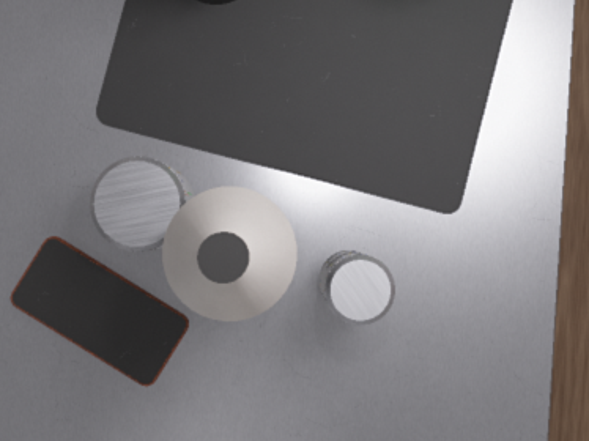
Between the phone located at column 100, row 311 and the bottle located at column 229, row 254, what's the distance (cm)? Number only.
33.3

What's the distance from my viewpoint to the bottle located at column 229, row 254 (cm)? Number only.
60.7

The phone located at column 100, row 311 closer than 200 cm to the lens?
yes

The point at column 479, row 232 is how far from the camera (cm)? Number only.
92.1

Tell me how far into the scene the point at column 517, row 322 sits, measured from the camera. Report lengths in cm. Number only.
92.2

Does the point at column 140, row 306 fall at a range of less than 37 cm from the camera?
no

